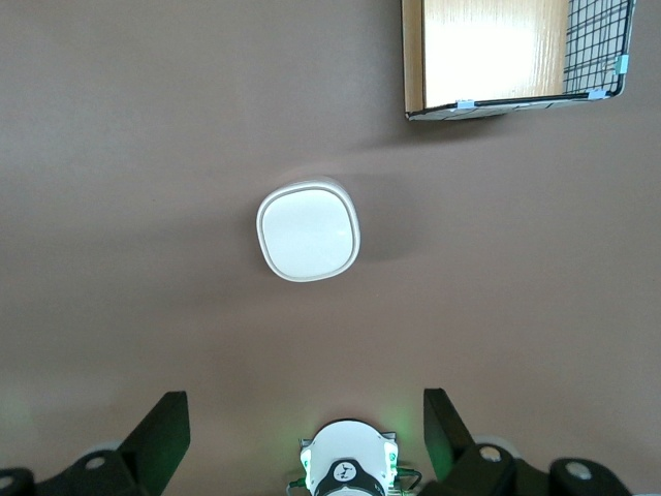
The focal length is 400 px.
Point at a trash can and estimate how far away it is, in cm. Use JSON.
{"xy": [308, 230], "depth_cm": 52.4}
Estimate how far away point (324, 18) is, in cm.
57.7
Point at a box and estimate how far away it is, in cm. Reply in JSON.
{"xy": [511, 53], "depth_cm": 46.5}
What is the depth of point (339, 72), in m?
0.60
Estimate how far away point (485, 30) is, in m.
0.46
